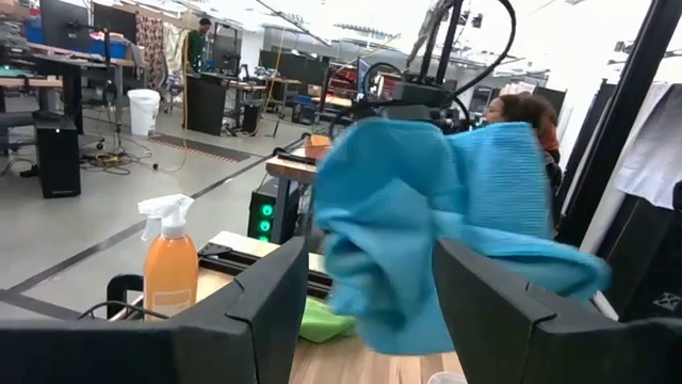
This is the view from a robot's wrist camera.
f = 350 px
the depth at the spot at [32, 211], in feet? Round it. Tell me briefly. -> I'd say 8 feet.
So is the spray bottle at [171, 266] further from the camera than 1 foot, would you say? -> yes
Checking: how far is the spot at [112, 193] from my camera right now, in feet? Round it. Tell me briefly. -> About 10 feet from the camera.
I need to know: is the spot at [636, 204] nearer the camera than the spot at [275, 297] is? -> no
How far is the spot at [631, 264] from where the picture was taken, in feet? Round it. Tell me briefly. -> Around 8 feet.
